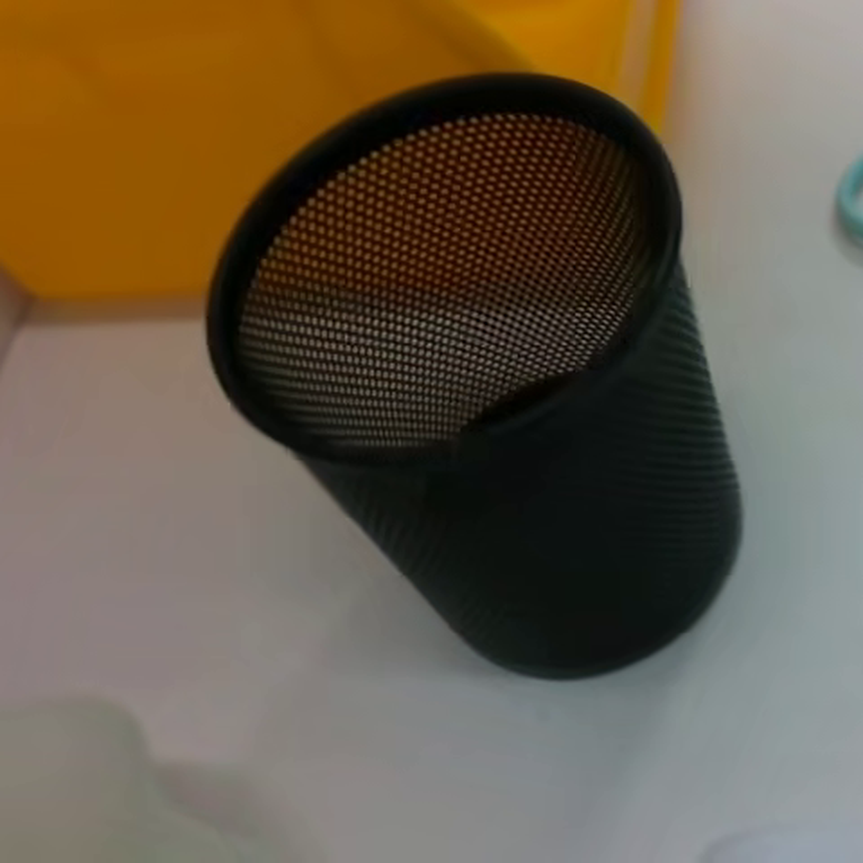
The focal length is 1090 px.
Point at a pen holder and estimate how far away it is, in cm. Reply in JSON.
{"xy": [453, 319], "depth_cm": 25.0}
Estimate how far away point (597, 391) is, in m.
0.165
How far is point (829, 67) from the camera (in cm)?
32.6
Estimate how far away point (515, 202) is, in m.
0.225
